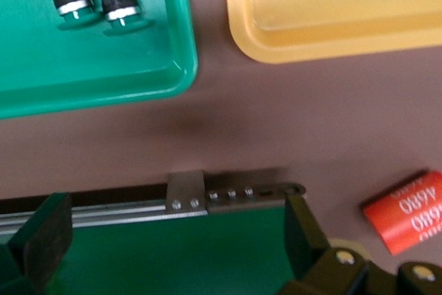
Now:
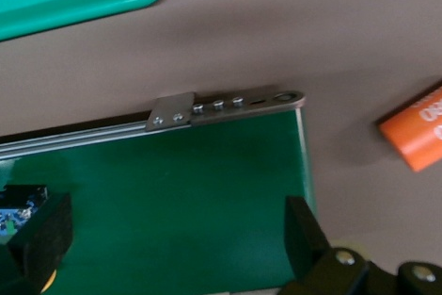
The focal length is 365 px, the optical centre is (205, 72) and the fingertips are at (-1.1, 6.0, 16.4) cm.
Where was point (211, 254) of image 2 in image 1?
out of view
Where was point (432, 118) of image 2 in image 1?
[409, 209]
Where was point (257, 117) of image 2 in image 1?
[266, 209]
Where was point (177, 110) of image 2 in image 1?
[192, 193]
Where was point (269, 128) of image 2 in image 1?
[276, 220]
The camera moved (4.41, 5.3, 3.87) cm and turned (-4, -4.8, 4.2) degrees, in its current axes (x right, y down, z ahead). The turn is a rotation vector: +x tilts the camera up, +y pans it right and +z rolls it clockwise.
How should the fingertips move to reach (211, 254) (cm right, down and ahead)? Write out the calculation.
Match in image 1: out of view, so can't triangulate
Depth by eye ~ 28.5 cm
Right of the camera = (x - centre x) * depth / focal length = (211 - 205) * 28.5 / 365 = 0.5 cm
Down from the camera = (y - centre y) * depth / focal length = (254 - 72) * 28.5 / 365 = 14.2 cm
From the fingertips = (right, down, depth) - fingertips = (0.5, 14.2, 28.5) - (-1.1, 6.0, 16.4) = (1.6, 8.2, 12.1) cm
Between the fingers? no
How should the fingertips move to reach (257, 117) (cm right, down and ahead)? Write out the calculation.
Match in image 1: (266, 209)
Lens distortion: small
With the camera's turn undone = (266, 209) rotated by (4, 4.8, -4.2) degrees = (305, 177)
Shift in y = 177 - 117 = 60 px
Pixels from centre = 177 - 72 = 105 px
Depth = (focal length * move down - pixels from centre * move ahead) / shift = (365 * 5.3 - 105 * 3.87) / 60 = (1934.5 - 406.35) / 60 = 1528.15 / 60 = 25.5 cm
Right of the camera = (x - centre x) * depth / focal length = (257 - 205) * 25.5 / 365 = 3.6 cm
Down from the camera = (y - centre y) * depth / focal length = (117 - 72) * 25.5 / 365 = 3.1 cm
From the fingertips = (right, down, depth) - fingertips = (3.6, 3.1, 25.5) - (-1.1, 6.0, 16.4) = (4.7, -2.9, 9.1) cm
Between the fingers? no
